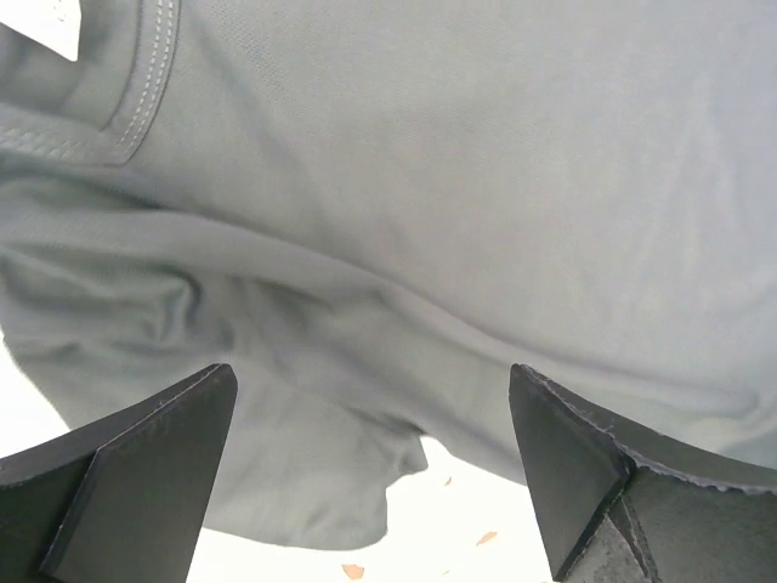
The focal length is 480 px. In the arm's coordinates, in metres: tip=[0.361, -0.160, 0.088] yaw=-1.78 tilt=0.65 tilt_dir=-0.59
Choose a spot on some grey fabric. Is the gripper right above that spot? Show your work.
Grey fabric: pixel (370, 203)
Where the gripper would land: (332, 309)
Gap right in the image ≈ 0.018 m
Gap up in the image ≈ 0.048 m
Image right, in the arm's axes = (cos(yaw), sin(yaw)) = (cos(-1.78), sin(-1.78)) = (-0.208, -0.978)
Image up, in the arm's axes = (-sin(yaw), cos(yaw)) = (0.978, -0.208)
Move = gap right * image right + gap up * image up = 0.018 * (-0.208, -0.978) + 0.048 * (0.978, -0.208) = (0.043, -0.028) m
Goal = tip + move = (0.361, -0.160) + (0.043, -0.028) = (0.404, -0.188) m
Length of the move = sqrt(0.043^2 + (-0.028)^2) = 0.051 m
Lined up (within 0.02 m)? 0.051 >= 0.02, so no
